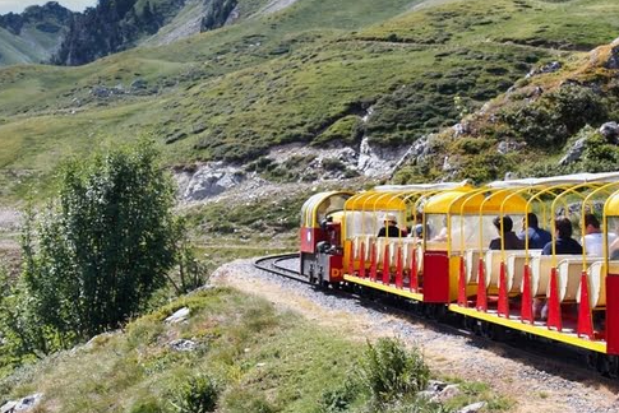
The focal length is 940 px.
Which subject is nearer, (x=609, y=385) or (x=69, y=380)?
(x=609, y=385)

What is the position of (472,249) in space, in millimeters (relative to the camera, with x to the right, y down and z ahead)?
(3493, 916, 19939)

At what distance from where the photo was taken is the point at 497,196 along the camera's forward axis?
62.7 feet

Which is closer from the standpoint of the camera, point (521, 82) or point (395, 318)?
point (395, 318)

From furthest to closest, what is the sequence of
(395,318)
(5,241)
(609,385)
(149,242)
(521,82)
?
1. (5,241)
2. (521,82)
3. (149,242)
4. (395,318)
5. (609,385)

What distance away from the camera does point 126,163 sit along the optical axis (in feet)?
139

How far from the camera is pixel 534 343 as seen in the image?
17578 millimetres

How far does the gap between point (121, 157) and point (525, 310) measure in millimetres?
28968

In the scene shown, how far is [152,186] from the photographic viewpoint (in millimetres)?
43398

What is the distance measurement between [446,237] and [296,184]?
55546 millimetres

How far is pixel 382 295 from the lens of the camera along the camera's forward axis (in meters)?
28.0

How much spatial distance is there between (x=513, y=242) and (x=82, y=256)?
25.9m

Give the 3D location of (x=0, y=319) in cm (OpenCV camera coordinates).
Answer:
(-1440, 524, 4572)

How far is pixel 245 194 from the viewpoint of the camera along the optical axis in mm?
78011

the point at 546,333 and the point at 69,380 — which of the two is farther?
the point at 69,380

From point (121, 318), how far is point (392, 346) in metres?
27.7

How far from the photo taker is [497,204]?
19297 millimetres

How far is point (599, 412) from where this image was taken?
11.8 meters

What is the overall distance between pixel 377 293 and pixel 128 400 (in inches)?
387

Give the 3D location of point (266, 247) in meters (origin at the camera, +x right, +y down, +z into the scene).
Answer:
(-2.69, 2.59, 59.90)

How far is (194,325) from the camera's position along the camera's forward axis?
2587 cm

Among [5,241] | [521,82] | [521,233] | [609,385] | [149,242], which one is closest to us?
[609,385]

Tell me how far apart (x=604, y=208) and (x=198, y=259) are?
42.0 meters
